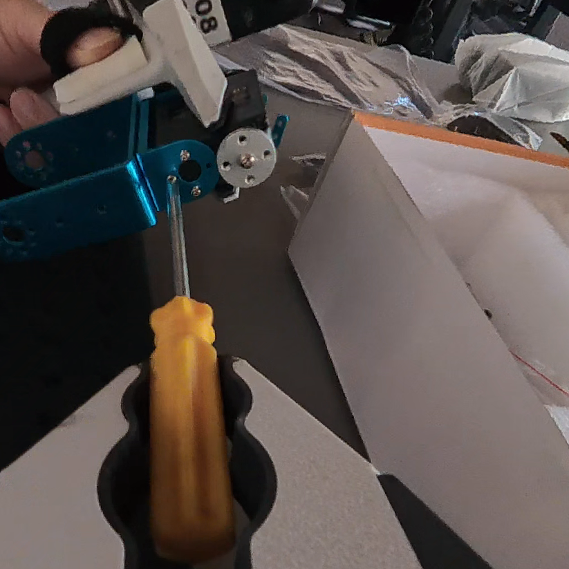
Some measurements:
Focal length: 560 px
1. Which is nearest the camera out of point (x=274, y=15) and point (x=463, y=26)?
That would be point (x=274, y=15).
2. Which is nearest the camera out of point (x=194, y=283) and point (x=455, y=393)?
That would be point (x=455, y=393).
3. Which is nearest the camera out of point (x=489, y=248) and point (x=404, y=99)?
That would be point (x=489, y=248).
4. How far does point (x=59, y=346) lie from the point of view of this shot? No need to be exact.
Roughly 22 cm from the viewpoint.
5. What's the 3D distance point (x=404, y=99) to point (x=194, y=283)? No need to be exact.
Just about 43 cm.
